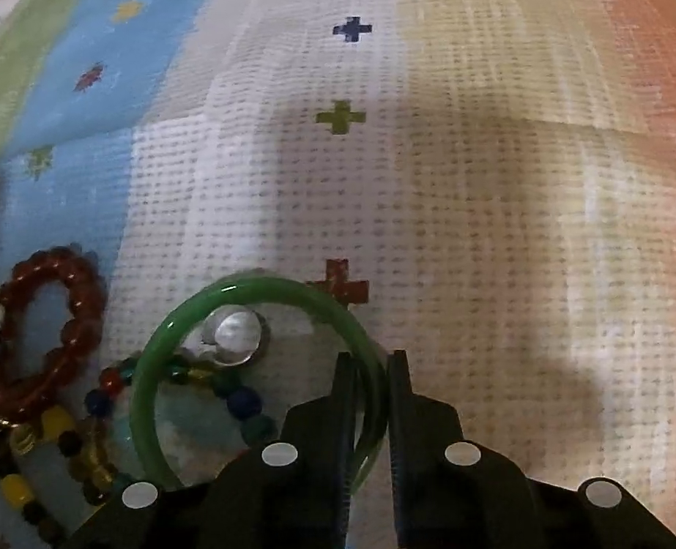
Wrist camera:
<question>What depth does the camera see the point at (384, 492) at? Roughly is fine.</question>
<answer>11 cm</answer>
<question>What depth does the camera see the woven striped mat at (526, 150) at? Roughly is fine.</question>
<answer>14 cm</answer>
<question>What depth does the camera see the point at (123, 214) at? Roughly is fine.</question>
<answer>16 cm</answer>
